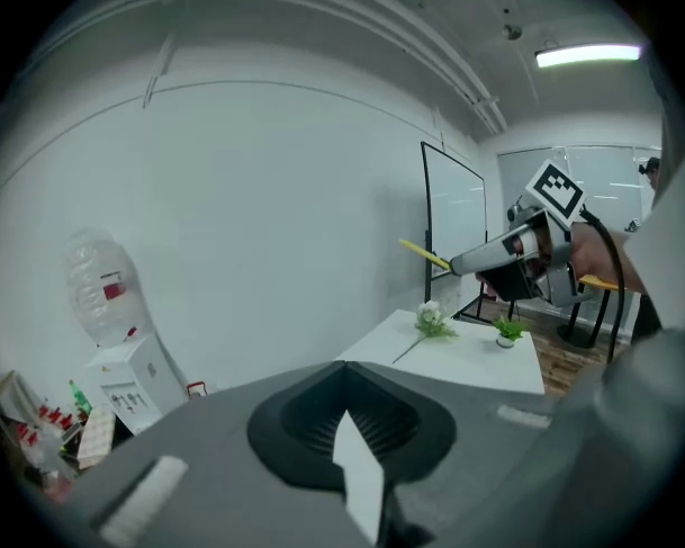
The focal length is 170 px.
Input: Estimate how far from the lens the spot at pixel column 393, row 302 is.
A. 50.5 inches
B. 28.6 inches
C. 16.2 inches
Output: A. 50.5 inches
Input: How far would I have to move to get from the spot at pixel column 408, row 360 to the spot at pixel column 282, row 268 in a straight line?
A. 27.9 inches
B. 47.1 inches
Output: A. 27.9 inches
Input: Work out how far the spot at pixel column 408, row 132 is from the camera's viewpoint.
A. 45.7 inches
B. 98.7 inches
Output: A. 45.7 inches
